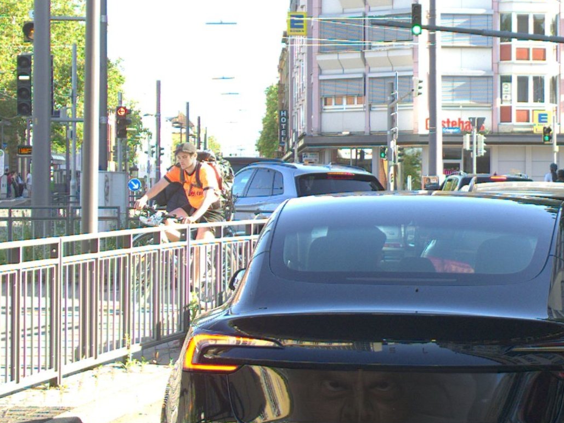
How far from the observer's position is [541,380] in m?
6.34

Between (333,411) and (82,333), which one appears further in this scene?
(82,333)

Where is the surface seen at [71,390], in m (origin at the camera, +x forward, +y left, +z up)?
(11.76, 1.31, -1.11)

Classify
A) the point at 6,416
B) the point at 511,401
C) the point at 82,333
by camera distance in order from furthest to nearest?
the point at 82,333
the point at 6,416
the point at 511,401

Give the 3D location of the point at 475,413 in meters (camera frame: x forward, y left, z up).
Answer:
(6.32, -0.65, -0.68)

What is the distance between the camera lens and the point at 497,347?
6.34 metres

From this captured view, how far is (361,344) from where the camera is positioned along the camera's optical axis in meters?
6.36

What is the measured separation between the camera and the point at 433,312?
6.39 meters

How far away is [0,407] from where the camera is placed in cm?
1106

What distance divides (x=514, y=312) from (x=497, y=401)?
0.31 meters

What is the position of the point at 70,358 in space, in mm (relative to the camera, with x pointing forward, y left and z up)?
(11784, 1320, -912)

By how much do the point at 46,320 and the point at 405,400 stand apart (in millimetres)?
5266

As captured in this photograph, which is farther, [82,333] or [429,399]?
[82,333]

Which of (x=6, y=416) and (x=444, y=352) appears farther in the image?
(x=6, y=416)

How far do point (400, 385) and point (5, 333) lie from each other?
4748 millimetres

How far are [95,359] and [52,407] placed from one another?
1424mm

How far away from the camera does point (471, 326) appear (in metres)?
6.37

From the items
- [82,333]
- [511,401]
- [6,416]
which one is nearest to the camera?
[511,401]

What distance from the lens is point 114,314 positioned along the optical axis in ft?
41.5

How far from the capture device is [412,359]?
6302mm

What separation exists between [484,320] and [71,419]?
15.6 feet

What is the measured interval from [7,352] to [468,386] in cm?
491

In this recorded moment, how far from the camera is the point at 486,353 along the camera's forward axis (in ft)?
20.9
